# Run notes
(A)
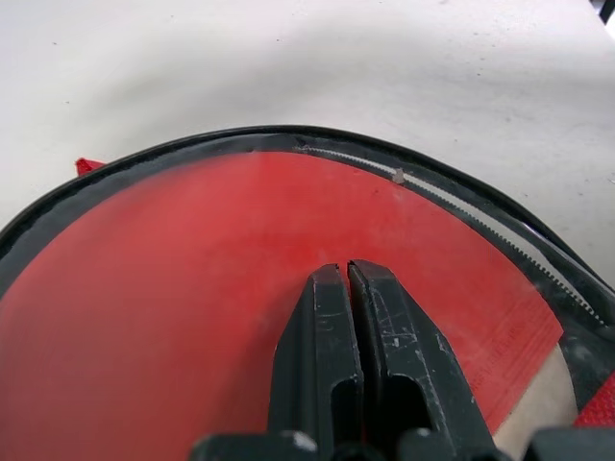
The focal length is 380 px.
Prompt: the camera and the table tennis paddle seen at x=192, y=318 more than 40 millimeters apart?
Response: yep

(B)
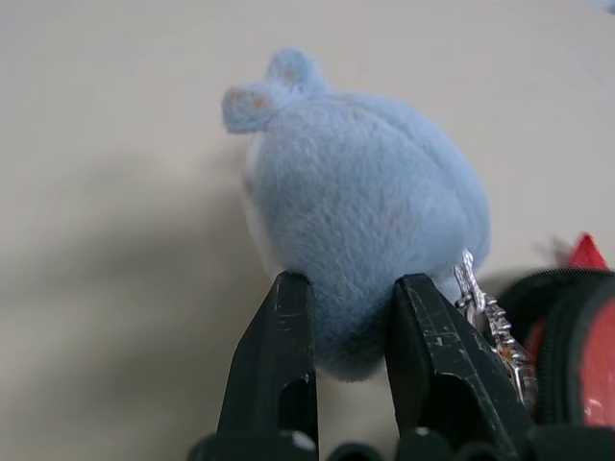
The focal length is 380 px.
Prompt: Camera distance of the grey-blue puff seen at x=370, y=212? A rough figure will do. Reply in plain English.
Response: 83 millimeters or so.

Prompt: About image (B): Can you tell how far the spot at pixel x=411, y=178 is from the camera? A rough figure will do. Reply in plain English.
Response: About 88 millimeters.

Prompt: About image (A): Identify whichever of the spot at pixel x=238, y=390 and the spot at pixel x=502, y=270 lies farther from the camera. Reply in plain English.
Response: The spot at pixel x=502, y=270, it's more distant.

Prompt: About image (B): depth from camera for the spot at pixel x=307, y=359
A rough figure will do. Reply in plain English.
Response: Roughly 63 millimeters from the viewpoint.

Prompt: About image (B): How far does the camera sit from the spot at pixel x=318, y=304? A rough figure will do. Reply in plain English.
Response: Maybe 83 millimeters.

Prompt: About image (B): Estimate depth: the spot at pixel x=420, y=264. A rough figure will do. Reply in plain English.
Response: Around 87 millimeters.

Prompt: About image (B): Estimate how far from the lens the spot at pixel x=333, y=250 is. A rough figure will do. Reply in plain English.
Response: Estimated at 83 millimeters.

